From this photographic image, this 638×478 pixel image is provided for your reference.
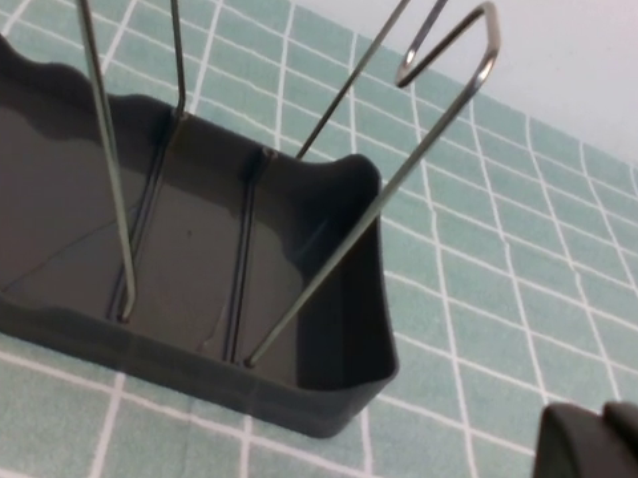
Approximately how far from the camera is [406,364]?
0.38m

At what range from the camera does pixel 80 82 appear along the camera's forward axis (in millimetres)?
373

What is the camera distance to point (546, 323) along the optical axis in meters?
0.46

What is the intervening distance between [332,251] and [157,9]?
0.654 feet

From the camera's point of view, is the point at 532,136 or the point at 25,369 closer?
the point at 25,369

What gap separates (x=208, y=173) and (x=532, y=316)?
198 millimetres

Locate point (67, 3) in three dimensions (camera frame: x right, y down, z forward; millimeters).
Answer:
(-140, -131, 444)

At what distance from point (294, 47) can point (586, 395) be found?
0.28 metres

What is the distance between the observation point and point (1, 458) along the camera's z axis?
0.802 feet

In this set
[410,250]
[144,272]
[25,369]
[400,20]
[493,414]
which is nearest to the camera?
[25,369]

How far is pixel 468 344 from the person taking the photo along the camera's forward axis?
40.9 cm

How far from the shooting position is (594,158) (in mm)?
669

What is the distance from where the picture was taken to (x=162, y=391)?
29.2 centimetres

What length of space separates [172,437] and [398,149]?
0.944 ft

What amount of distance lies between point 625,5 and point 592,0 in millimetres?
25

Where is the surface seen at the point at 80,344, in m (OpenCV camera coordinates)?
(-0.083, 0.037, 0.277)

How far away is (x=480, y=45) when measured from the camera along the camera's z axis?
0.63 m

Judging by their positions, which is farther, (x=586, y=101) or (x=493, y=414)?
(x=586, y=101)

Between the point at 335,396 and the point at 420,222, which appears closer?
the point at 335,396

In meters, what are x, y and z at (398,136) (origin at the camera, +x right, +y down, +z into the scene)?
(0.051, -0.067, 0.531)

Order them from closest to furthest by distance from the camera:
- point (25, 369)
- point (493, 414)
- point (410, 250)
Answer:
point (25, 369) → point (493, 414) → point (410, 250)

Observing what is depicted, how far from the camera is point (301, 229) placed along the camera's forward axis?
406 mm

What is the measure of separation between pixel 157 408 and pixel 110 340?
3.1 centimetres
